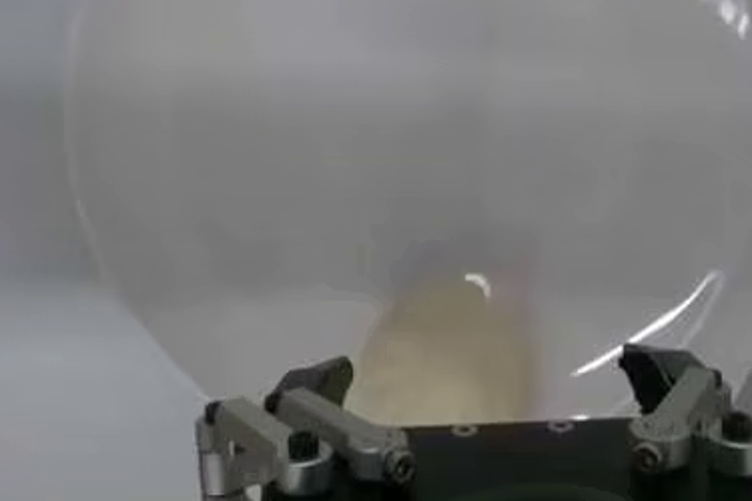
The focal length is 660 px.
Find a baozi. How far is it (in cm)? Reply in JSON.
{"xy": [448, 357], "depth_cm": 31.9}
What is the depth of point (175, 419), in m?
0.299
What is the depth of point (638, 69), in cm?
32.8
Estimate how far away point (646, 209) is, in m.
0.334
